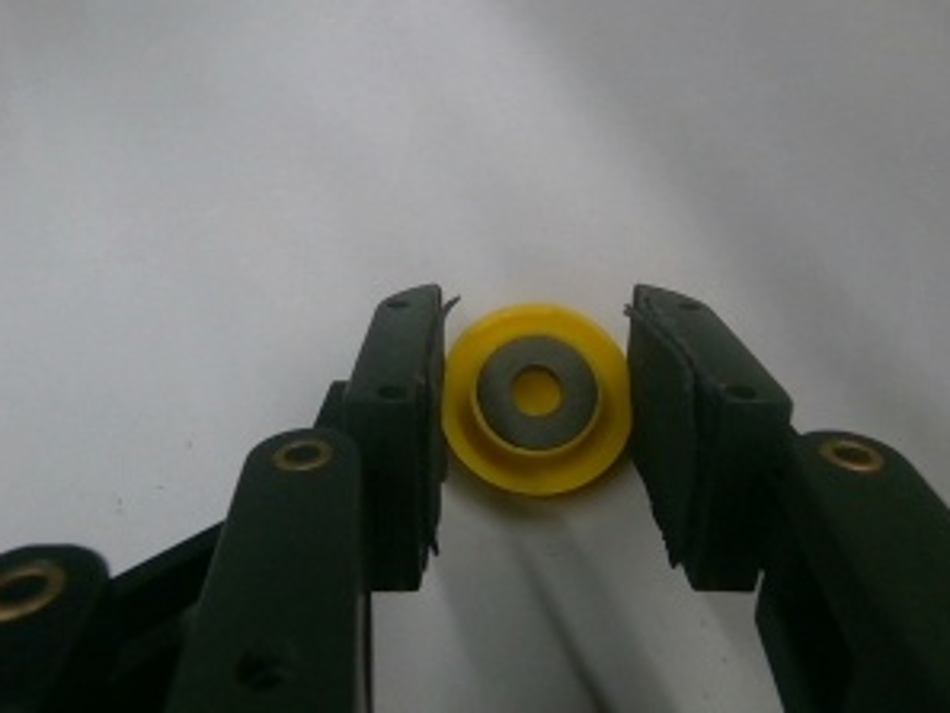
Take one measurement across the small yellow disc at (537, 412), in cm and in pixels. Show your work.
Actual size ≈ 2.6 cm
Endpoints: (537, 305), (537, 497)
Apparent size = 497 − 305 = 192 px
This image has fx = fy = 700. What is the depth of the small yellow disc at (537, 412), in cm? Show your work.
Distance = focal length × actual size / apparent size = 700 × 2.6 / 192 = 9.5 cm
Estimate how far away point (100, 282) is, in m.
0.124
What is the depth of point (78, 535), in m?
0.102
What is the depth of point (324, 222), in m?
0.130
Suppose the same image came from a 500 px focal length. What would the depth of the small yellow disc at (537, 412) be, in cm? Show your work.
Distance = focal length × actual size / apparent size = 500 × 2.6 / 192 = 6.8 cm
